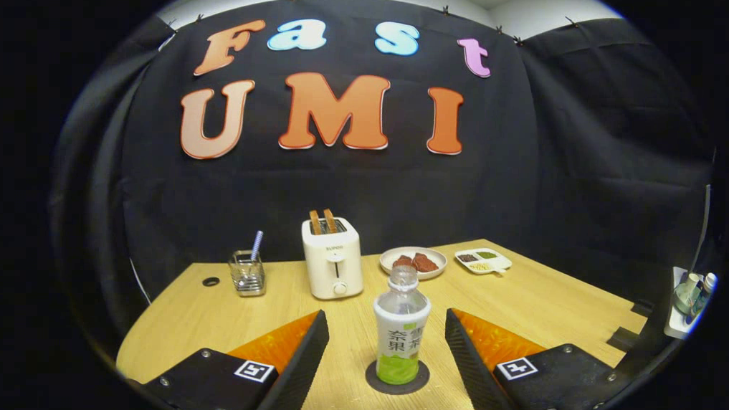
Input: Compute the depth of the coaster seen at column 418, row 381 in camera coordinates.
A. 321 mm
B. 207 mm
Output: B
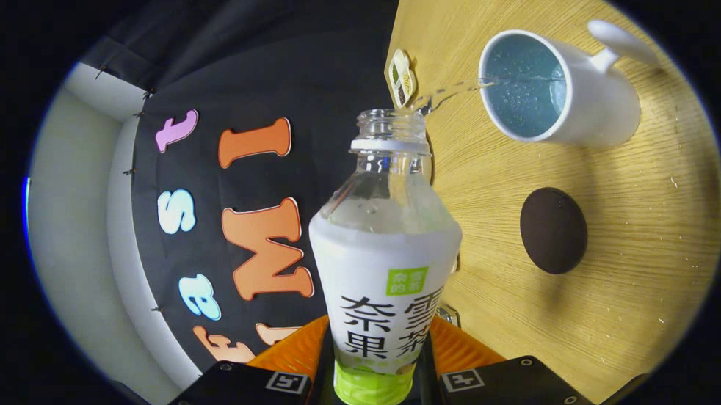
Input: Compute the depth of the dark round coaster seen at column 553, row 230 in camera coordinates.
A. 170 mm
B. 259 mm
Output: A
